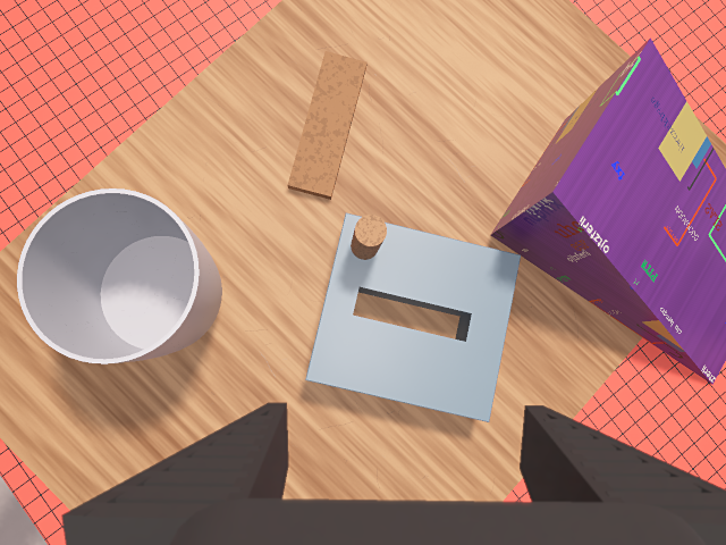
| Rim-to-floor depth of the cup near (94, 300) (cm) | 7.8 cm |
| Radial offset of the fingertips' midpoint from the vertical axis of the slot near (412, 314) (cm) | 5.0 cm |
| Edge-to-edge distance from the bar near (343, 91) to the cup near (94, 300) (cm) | 6.1 cm |
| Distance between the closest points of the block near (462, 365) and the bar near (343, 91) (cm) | 1.7 cm |
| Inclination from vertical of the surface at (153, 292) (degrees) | 90° |
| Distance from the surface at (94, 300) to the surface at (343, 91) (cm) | 19.0 cm |
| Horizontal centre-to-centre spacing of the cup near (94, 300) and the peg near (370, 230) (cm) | 11.9 cm |
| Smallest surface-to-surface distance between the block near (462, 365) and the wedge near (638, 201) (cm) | 0.9 cm |
